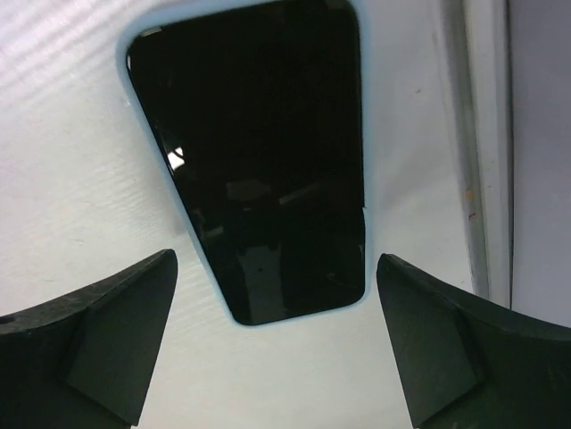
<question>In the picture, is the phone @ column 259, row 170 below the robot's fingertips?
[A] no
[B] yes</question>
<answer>[A]</answer>
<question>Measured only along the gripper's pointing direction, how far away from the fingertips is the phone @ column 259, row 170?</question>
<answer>1.3 centimetres</answer>
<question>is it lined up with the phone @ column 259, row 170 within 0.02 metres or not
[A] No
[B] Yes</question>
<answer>[A]</answer>
